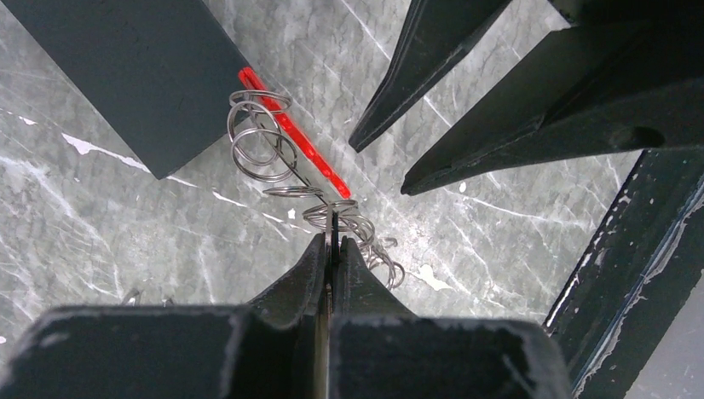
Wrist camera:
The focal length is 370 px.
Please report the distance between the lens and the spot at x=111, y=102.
24.4 centimetres
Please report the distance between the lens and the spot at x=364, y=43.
27.5 centimetres
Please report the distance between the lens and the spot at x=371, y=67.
27.9 centimetres
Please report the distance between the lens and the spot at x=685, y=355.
36.1 centimetres
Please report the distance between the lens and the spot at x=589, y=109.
8.0 centimetres
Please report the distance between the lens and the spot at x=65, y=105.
26.5 centimetres
